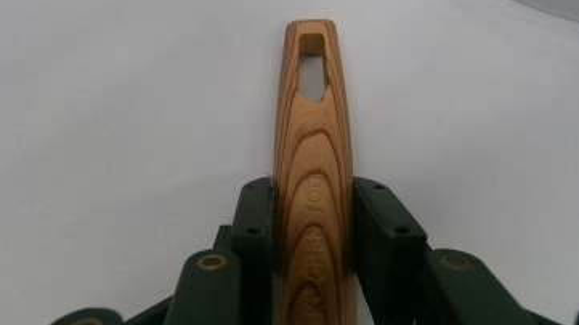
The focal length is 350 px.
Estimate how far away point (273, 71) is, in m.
0.112
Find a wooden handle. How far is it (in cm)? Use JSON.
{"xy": [315, 287], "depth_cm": 8.3}
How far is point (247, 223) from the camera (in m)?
0.075
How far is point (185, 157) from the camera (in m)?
0.111
